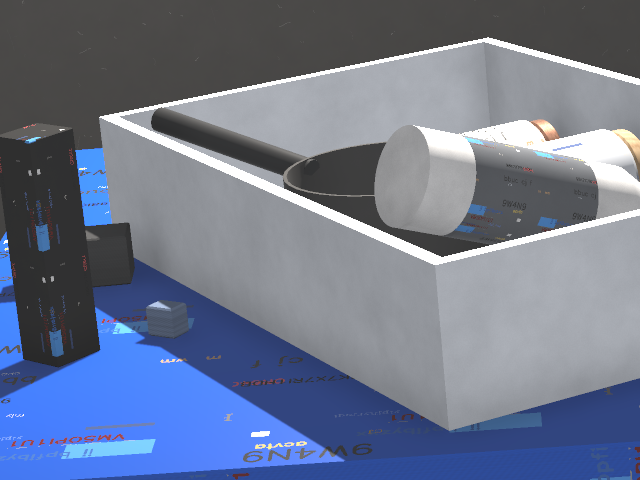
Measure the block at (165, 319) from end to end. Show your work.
Real size ≈ 3.2 cm
Edges: (147, 319), (187, 319)
Size in the image = 187 - 147 = 40 px
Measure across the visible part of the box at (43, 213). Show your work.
Real size ≈ 18.7 cm
Edges: (32, 124), (62, 365)
Size in the image = √((62 - 32)² + (365 - 124)²) = 243 px
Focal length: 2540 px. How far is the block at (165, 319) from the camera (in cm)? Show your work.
Depth = focal length × real size / size in the image = 2540 × 3.2 / 40 = 203.2 cm
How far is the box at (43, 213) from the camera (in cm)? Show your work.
Depth = focal length × real size / size in the image = 2540 × 18.7 / 243 = 195.5 cm
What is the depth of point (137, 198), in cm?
219.7
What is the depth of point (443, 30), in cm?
465.5
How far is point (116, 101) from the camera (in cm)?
456.7
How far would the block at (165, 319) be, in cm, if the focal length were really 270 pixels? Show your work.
Depth = focal length × real size / size in the image = 270 × 3.2 / 40 = 21.6 cm
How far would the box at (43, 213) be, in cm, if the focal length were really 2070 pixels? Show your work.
Depth = focal length × real size / size in the image = 2070 × 18.7 / 243 = 159.3 cm
